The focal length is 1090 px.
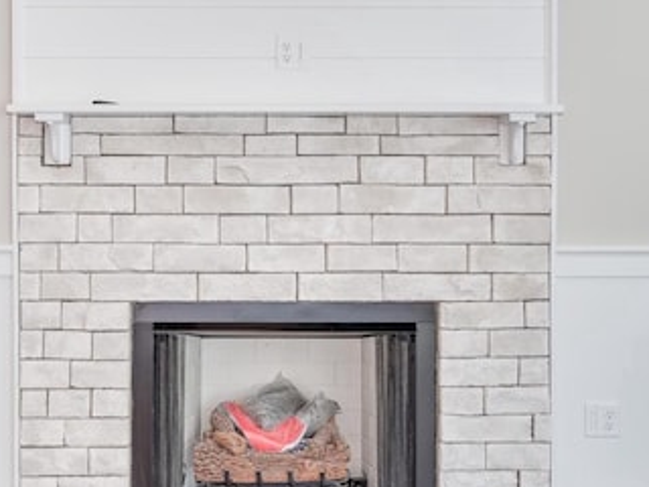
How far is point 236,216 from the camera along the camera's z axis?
341cm

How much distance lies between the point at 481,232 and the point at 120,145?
1.16 metres

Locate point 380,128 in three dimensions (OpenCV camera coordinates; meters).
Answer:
(0.17, -0.36, 3.43)

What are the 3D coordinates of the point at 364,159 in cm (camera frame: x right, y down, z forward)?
(12, -26, 343)

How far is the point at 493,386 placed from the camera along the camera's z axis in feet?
11.3

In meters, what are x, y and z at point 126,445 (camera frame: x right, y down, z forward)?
(-0.62, 0.63, 3.40)

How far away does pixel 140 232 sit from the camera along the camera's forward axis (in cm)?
341

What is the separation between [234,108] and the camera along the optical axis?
329 centimetres

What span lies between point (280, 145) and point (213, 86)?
28 cm

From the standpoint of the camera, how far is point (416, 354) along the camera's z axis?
3.46 metres

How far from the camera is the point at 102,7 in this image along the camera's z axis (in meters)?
3.37

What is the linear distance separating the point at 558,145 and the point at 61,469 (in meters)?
1.85

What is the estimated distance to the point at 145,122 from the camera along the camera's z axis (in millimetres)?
3400

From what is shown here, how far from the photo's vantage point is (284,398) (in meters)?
3.68

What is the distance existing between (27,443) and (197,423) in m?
0.59

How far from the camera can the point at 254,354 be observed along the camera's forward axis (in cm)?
370

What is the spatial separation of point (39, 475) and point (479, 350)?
143 cm

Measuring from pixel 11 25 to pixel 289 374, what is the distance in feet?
4.77
